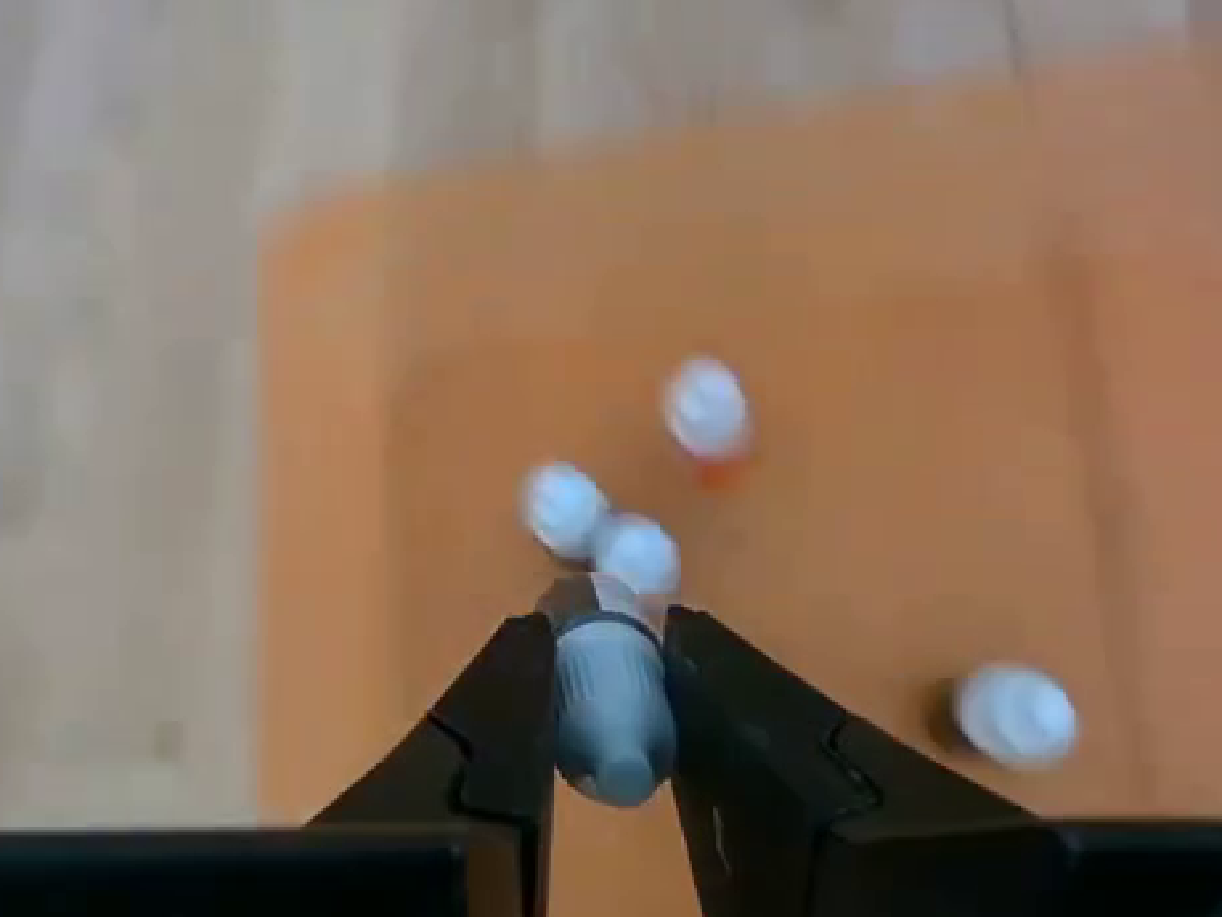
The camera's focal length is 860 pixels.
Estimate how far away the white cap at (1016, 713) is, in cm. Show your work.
True size ≈ 2.0 cm
Edges: (1016, 666), (1016, 767)
Apparent size = 767 - 666 = 101 px
Distance = focal length * true size / apparent size = 860 * 2.0 / 101 = 17.0 cm
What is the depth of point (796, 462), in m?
0.22
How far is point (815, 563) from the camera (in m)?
0.21
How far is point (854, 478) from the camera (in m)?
0.22
